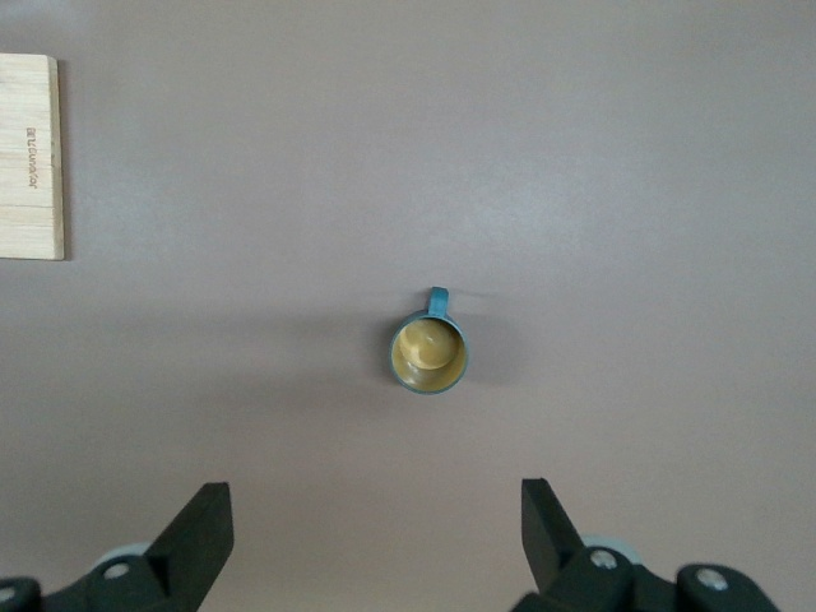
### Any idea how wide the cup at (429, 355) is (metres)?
0.089m

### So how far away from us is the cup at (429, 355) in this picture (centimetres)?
58.9cm

